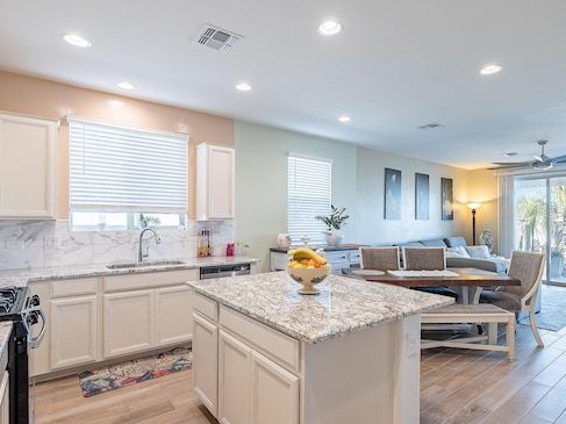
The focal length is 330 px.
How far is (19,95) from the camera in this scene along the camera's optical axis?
3.22 meters

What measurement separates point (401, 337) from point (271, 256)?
3180mm

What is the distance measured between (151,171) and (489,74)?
3.62 m

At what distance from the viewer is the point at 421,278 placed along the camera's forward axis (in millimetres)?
3410

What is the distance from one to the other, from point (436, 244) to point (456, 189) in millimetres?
2257

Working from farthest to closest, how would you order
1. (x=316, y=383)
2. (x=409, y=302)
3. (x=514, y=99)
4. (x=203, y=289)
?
(x=514, y=99) > (x=203, y=289) > (x=409, y=302) > (x=316, y=383)

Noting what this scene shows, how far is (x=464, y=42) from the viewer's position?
8.05 feet

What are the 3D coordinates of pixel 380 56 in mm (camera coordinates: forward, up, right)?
(2717, 1278, 807)

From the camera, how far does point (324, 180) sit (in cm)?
545

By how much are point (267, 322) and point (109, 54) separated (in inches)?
101

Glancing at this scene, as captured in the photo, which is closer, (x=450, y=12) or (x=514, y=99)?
(x=450, y=12)

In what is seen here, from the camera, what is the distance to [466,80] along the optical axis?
311 centimetres

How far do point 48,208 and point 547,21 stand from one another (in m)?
4.19

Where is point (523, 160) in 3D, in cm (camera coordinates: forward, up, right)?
(695, 110, 521)

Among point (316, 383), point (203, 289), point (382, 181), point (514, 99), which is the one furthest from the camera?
point (382, 181)

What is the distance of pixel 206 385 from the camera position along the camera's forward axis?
2.25 metres

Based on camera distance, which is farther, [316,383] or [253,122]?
[253,122]

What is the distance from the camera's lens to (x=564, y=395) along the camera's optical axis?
8.08 ft

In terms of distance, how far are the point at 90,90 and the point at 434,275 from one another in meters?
4.13

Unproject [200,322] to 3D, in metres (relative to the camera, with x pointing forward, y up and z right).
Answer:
(2.30, -0.76, -0.56)

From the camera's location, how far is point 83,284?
297cm

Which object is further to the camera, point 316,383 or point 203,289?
point 203,289

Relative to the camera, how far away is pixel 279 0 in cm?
207
